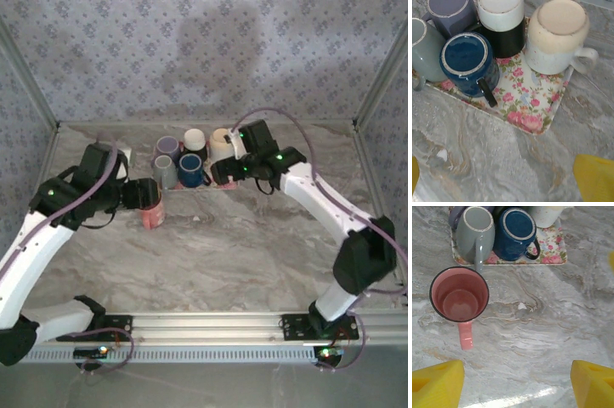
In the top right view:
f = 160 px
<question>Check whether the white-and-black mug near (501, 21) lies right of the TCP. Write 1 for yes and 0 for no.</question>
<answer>1</answer>
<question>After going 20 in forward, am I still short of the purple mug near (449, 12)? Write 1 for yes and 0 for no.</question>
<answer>0</answer>
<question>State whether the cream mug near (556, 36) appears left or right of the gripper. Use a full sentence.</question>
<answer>To bring the tool in line with the cream mug near (556, 36), nudge it right.</answer>
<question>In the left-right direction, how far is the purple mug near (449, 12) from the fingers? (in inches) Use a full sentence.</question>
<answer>Seen from the wrist camera, the purple mug near (449, 12) is offset from the fingertips by 2.9 in left.</answer>
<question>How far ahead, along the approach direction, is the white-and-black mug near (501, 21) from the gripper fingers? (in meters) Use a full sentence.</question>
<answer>Projected onto the approach axis, the distance from the fingertips to the white-and-black mug near (501, 21) comes to 0.201 m.</answer>
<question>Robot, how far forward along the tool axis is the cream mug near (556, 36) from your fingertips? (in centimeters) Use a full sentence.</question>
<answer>For the fingertips to be even with the cream mug near (556, 36), the arm must advance 16.8 cm.</answer>
